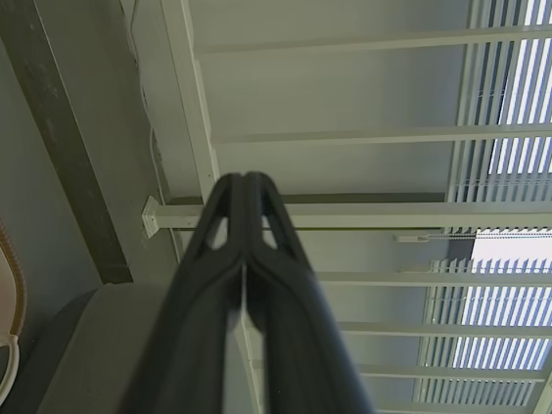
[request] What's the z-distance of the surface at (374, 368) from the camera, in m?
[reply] Roughly 1.391 m.
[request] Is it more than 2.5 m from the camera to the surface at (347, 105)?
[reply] No.
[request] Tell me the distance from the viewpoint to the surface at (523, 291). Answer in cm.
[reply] Close to 118.8 cm.
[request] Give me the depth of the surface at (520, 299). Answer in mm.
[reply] About 1205 mm from the camera.
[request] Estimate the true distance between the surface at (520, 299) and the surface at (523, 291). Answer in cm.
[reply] Roughly 2.7 cm.
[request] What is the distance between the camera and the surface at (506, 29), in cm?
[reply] The surface at (506, 29) sits about 83.5 cm away.
